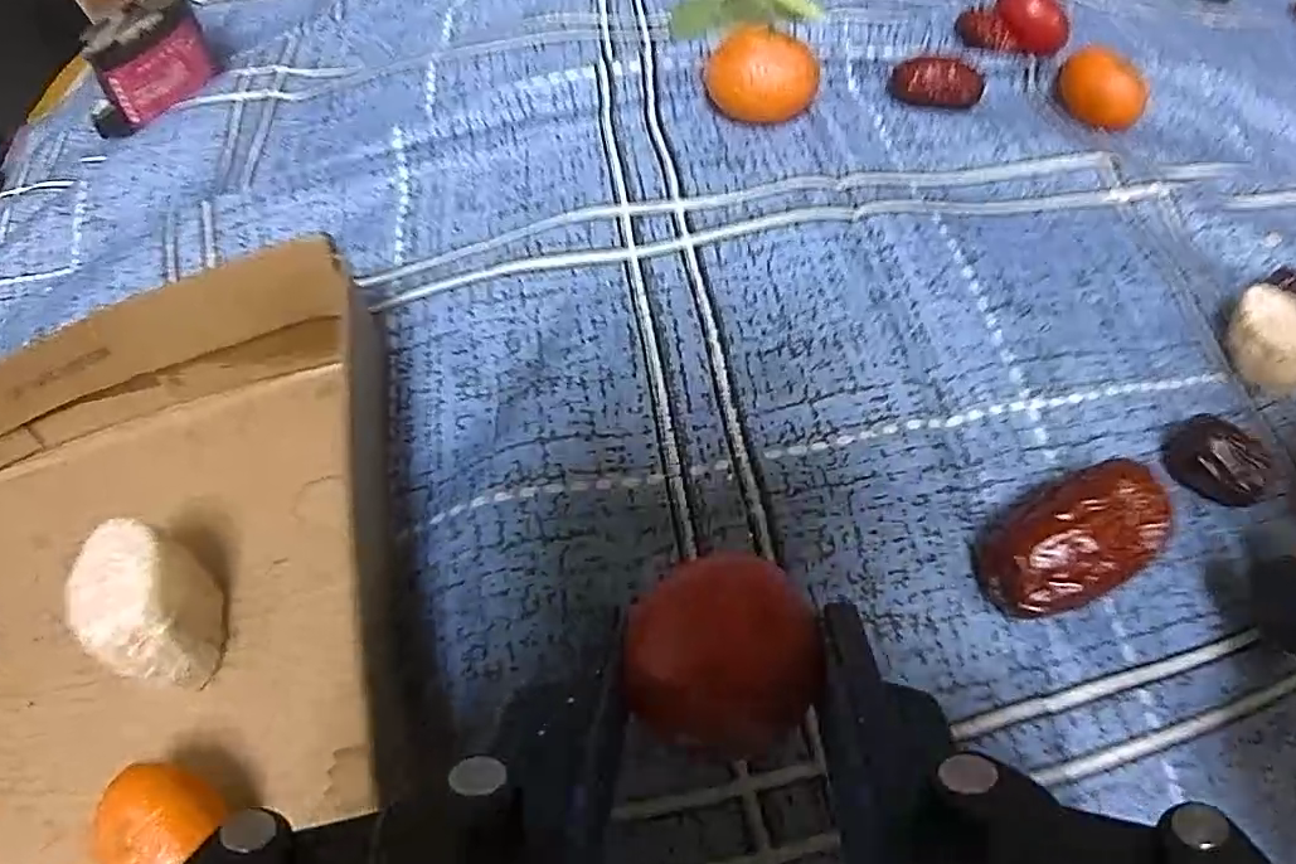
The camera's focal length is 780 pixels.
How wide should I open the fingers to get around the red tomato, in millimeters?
approximately 28 mm
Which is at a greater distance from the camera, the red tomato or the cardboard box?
the cardboard box
